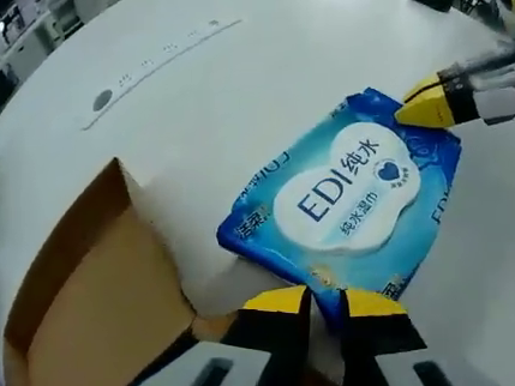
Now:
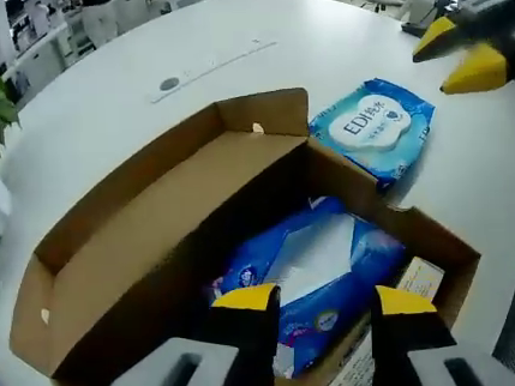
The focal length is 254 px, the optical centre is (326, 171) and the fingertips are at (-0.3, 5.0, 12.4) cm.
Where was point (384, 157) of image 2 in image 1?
[363, 269]
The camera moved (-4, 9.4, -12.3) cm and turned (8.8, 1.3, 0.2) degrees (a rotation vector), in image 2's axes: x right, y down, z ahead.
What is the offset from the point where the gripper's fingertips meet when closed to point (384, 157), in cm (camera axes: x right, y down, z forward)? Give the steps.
Same point in image 1: (363, 269)
Lens distortion: small
With the camera's turn undone = (363, 269) rotated by (-8.8, -1.3, -0.2) degrees = (360, 316)
Shift in y = 316 - 157 = 159 px
Pixels from centre = 316 - 171 = 145 px
Depth = (focal length · move down - pixels from centre · move ahead) / shift = (254 · 9.4 - 145 · (-12.3)) / 159 = (2387.6 - (-1783.5)) / 159 = 4171.1 / 159 = 26.2 cm
Right of the camera = (x - centre x) · depth / focal length = (384 - 326) · 26.2 / 254 = 6.0 cm
Down from the camera = (y - centre y) · depth / focal length = (157 - 171) · 26.2 / 254 = -1.4 cm
From the fingertips = (right, down, depth) - fingertips = (6.0, -1.4, 26.2) - (-0.3, 5.0, 12.4) = (6.3, -6.4, 13.8) cm
Is that point where the fingertips would close? no
